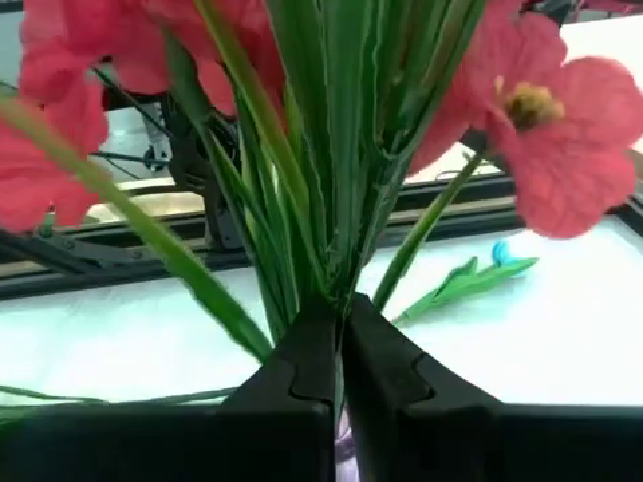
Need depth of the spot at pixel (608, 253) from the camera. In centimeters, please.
38.4 centimeters
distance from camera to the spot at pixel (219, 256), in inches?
15.0 inches
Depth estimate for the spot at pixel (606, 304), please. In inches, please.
13.5 inches
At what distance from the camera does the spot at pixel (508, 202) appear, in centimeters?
43.7 centimeters
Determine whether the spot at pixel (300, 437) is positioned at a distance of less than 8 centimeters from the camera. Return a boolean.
true
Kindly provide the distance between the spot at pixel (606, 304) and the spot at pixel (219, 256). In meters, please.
0.312 meters
